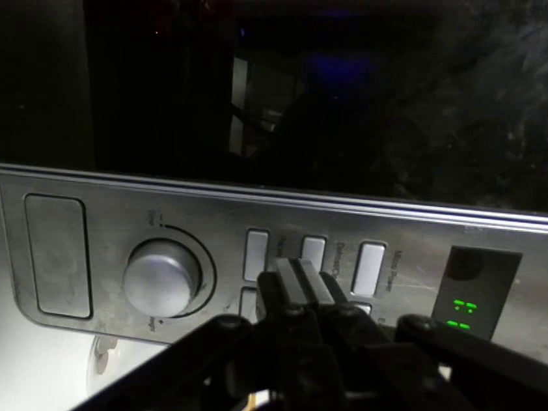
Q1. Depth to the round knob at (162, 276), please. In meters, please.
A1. About 0.194m.

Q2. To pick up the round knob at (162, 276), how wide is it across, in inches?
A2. About 1.2in.

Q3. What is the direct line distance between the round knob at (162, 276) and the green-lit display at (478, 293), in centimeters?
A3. About 12.1cm.

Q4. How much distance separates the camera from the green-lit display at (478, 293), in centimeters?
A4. About 17.9cm.

